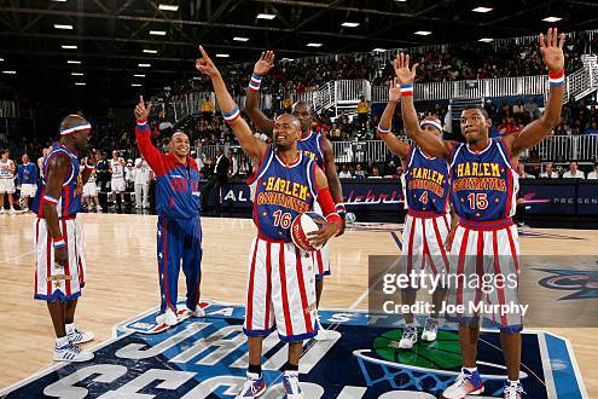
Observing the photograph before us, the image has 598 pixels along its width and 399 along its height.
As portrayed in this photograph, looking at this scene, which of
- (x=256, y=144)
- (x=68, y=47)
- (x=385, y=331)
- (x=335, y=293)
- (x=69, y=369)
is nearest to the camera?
(x=256, y=144)

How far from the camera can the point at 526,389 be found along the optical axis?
3.81 meters

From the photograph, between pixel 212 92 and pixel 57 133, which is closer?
pixel 212 92

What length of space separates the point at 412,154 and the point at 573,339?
224 cm

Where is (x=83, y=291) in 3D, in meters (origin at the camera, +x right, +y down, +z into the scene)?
(-2.69, 1.16, 6.85)

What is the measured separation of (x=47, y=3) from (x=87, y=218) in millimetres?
9370

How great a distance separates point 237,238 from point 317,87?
53.1 feet

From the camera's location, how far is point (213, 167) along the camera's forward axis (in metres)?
17.9

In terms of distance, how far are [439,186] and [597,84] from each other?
19.6 m

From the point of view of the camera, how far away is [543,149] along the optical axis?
17.6m

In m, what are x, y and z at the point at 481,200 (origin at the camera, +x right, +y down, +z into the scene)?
(1.18, 0.00, 3.55)

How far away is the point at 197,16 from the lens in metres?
20.5

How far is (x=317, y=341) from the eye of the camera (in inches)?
191

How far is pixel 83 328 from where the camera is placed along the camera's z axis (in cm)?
539

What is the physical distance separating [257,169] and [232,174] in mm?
15073

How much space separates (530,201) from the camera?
1428 cm

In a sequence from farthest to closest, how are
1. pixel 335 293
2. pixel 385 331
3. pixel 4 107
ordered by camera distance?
pixel 4 107 > pixel 335 293 > pixel 385 331

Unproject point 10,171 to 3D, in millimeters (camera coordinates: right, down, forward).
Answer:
(-8604, -843, 16410)

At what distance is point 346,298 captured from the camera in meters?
6.43

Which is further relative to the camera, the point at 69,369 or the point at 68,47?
the point at 68,47

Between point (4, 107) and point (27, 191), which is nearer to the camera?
point (27, 191)

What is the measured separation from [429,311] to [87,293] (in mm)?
4204

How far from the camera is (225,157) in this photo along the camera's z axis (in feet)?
54.7
